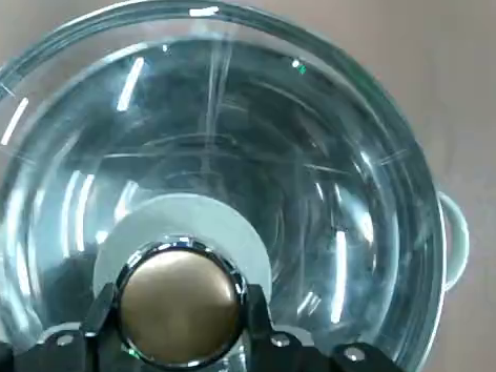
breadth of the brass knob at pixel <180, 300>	3.9 cm
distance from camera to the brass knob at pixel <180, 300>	13.5 cm
